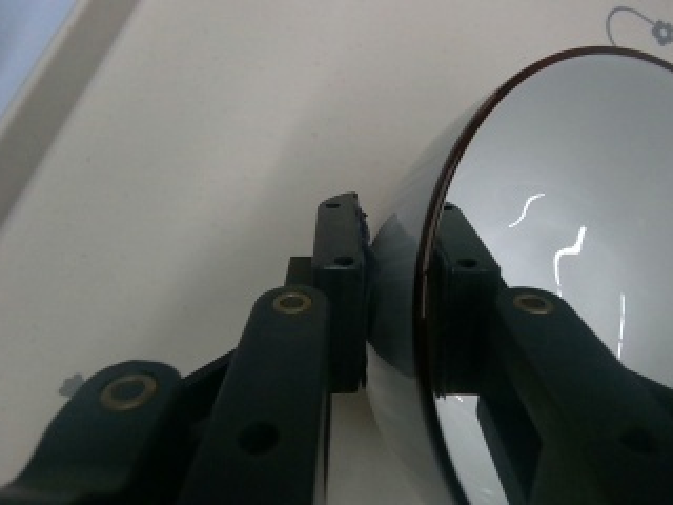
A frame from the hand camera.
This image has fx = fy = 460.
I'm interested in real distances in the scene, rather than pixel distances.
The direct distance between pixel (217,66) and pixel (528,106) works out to 3.7 inches.
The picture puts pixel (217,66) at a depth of 5.6 inches.
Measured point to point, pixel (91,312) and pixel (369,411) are 3.3 inches apart.
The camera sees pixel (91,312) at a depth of 4.9 inches.
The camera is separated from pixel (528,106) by 4.9 inches.
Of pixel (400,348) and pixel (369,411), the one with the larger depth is pixel (369,411).
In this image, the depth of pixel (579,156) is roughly 5.2 inches.
